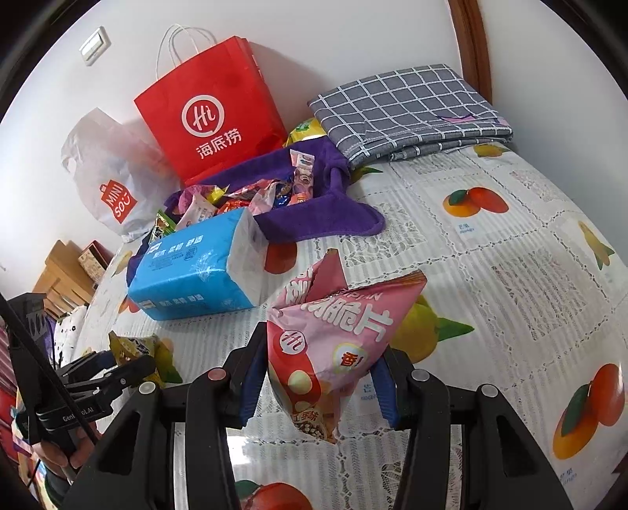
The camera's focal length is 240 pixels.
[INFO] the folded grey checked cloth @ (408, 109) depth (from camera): 34.5 cm
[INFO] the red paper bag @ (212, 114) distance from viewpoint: 33.3 cm
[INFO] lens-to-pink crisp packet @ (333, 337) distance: 8.4 cm
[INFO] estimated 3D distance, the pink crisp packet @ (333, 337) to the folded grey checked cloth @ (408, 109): 43.3 cm
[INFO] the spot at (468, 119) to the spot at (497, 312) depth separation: 16.2 cm
